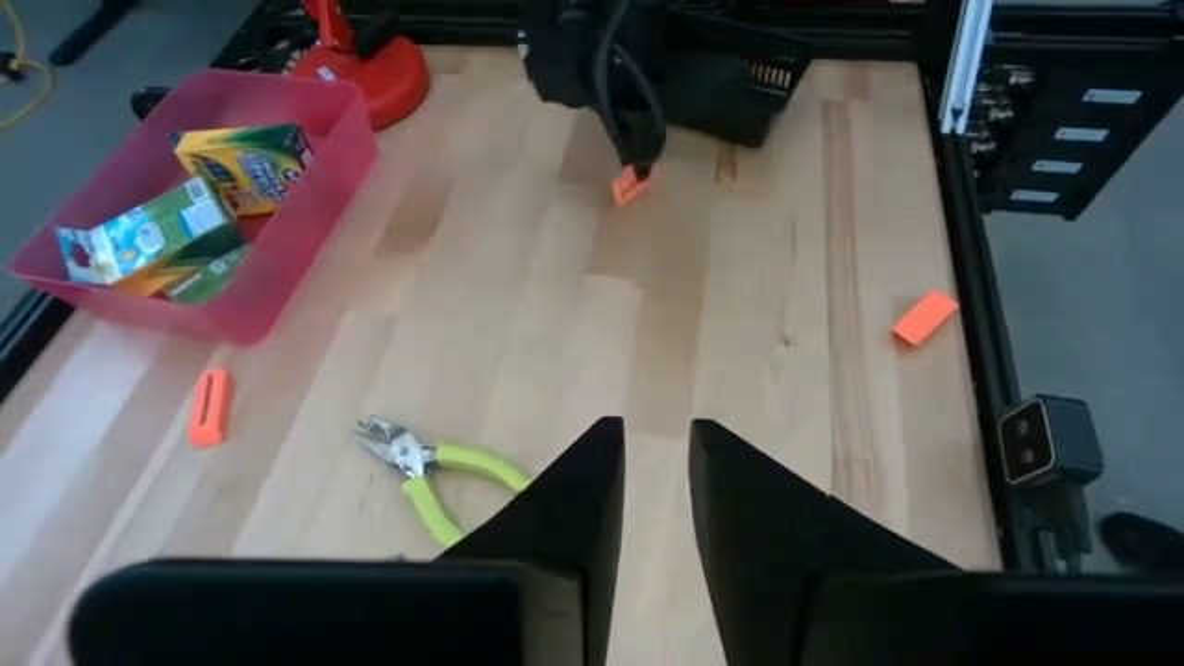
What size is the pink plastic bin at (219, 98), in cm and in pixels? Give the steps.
Actual size ≈ 25.7 cm
Edge pixels: (125, 321), (277, 76)
Size in the image = sqrt((277 - 125)^2 + (321 - 76)^2) = 288 px
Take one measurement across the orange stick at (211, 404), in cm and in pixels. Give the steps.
Actual size ≈ 6.0 cm
Edge pixels: (205, 447), (217, 369)
Size in the image = sqrt((217 - 205)^2 + (447 - 369)^2) = 79 px
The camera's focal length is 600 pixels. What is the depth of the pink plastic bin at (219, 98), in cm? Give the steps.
Depth = focal length * actual size / size in the image = 600 * 25.7 / 288 = 53.5 cm
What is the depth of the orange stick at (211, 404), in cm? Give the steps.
Depth = focal length * actual size / size in the image = 600 * 6.0 / 79 = 45.6 cm
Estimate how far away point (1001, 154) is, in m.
0.656
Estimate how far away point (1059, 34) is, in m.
0.574
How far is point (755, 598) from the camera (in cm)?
7.2
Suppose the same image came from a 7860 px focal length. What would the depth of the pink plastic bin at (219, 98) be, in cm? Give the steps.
Depth = focal length * actual size / size in the image = 7860 * 25.7 / 288 = 701.4 cm
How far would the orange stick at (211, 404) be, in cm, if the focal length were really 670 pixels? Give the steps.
Depth = focal length * actual size / size in the image = 670 * 6.0 / 79 = 50.9 cm
